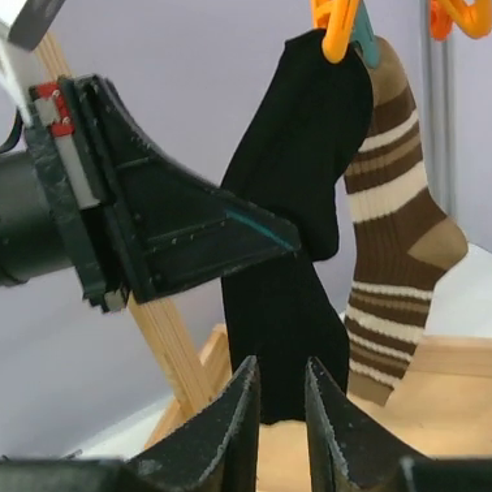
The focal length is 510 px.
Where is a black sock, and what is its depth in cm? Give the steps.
Position in the image: (290, 181)
Edge pixels: (272, 423), (307, 31)
Size in pixels = sqrt((307 - 272)^2 + (423 - 31)^2) = 394 px
Physical size ≈ 22.3 cm
Distance = focal length * physical size / size in pixels = 510 * 22.3 / 394 = 28.9 cm
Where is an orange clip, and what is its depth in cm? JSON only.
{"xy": [332, 12], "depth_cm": 25.4}
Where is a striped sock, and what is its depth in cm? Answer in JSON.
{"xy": [395, 246], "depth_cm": 41.5}
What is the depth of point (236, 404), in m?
0.107
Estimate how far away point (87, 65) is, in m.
0.496
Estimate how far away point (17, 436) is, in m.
0.653
